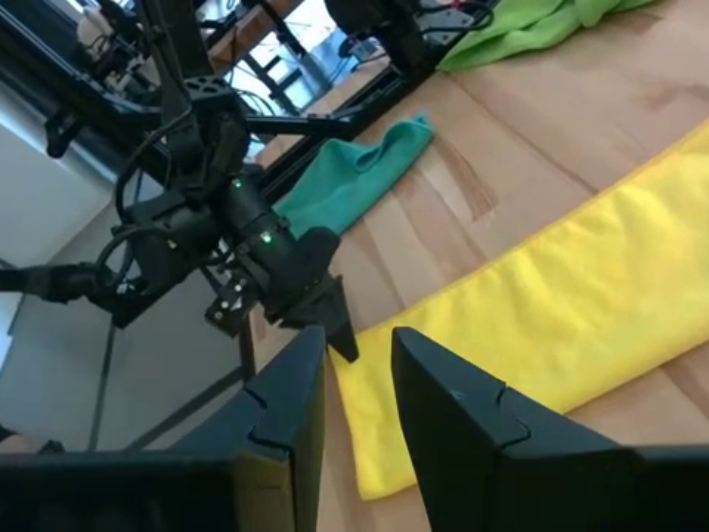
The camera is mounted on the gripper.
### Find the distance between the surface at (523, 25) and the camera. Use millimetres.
584 millimetres

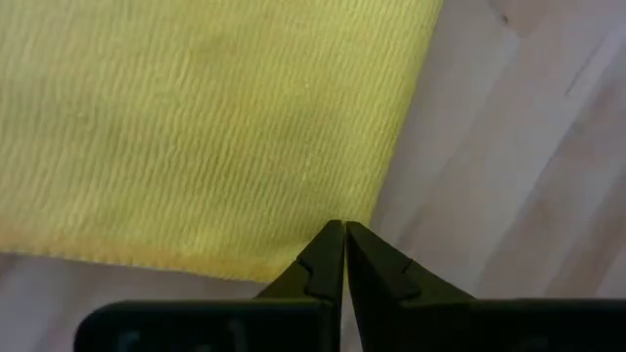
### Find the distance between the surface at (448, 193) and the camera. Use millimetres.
126 millimetres

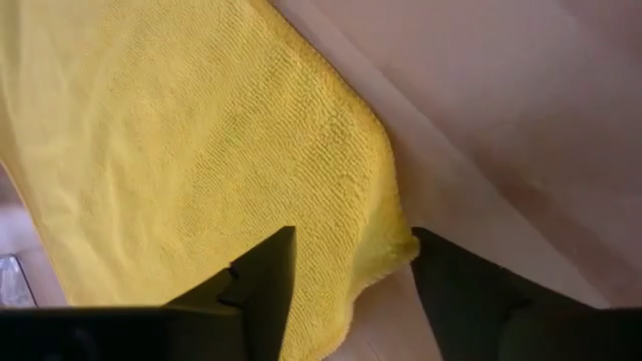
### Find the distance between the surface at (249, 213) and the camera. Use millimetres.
150 millimetres

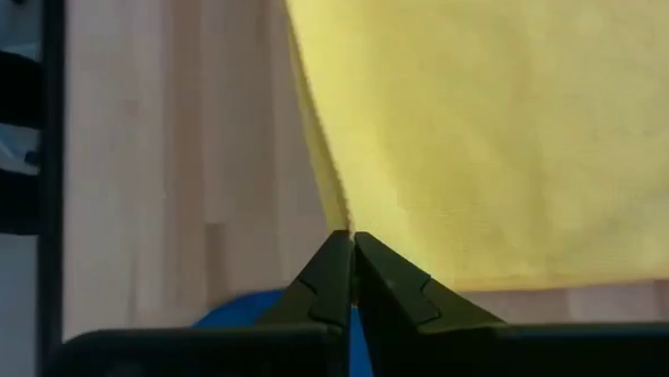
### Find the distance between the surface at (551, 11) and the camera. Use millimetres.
177 millimetres

